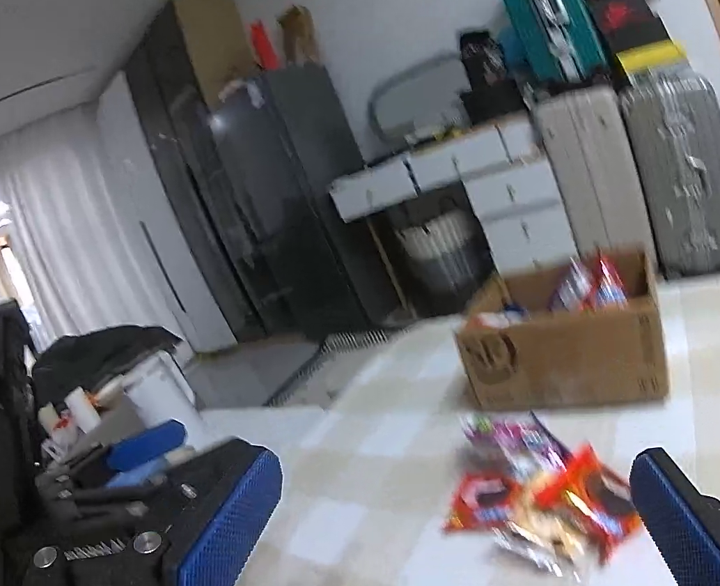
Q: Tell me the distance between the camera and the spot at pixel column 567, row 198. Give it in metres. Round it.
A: approximately 1.6 m
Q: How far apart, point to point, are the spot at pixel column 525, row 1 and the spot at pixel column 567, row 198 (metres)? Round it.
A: approximately 0.9 m
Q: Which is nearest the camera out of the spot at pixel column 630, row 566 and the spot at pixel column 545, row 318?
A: the spot at pixel column 630, row 566
